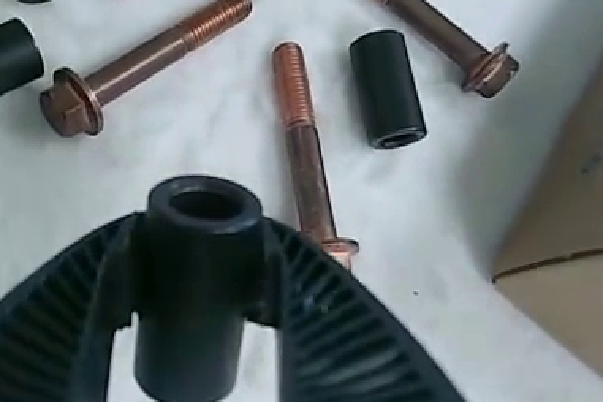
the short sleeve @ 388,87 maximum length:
37 millimetres.
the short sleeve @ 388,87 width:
18 millimetres.
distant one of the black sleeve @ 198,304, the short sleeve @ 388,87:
The short sleeve.
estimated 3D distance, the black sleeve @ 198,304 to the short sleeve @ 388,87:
119 millimetres.
